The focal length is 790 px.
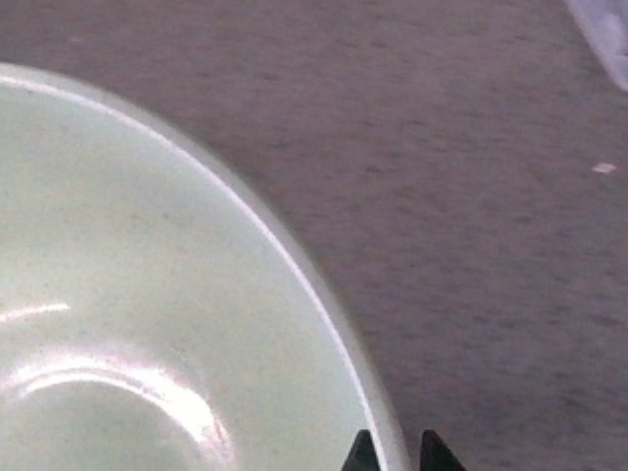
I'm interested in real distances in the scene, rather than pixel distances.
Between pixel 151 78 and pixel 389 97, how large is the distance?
0.114 metres

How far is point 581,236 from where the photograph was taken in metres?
0.274

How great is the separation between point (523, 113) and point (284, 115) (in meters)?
0.098

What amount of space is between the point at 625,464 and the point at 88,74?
0.287 m

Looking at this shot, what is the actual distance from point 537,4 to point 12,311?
0.839ft

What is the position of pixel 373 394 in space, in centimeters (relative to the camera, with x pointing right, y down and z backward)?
(0.7, 1.8, -8.9)

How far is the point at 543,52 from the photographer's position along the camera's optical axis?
0.312 m

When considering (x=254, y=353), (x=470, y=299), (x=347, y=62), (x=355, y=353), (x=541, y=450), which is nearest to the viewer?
(x=355, y=353)

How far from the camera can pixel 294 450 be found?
123 mm

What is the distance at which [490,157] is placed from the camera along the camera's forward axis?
29.8 centimetres

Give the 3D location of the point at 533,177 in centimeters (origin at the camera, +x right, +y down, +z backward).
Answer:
(8.0, -2.1, -28.9)

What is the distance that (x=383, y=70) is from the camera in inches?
13.02

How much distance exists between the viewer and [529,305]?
0.268 meters

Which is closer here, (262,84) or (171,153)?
(171,153)

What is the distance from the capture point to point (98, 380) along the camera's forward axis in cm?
14.0

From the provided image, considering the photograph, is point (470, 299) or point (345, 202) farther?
point (345, 202)

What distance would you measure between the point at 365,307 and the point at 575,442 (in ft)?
0.277

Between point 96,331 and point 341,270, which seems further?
point 341,270

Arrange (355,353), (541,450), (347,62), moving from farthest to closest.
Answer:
(347,62) → (541,450) → (355,353)

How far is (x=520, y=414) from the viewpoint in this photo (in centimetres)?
25.2

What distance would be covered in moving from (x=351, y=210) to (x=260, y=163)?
0.047m

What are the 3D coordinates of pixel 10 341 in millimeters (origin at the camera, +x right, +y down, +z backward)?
(-55, 19, -142)

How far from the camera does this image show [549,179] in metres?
0.287
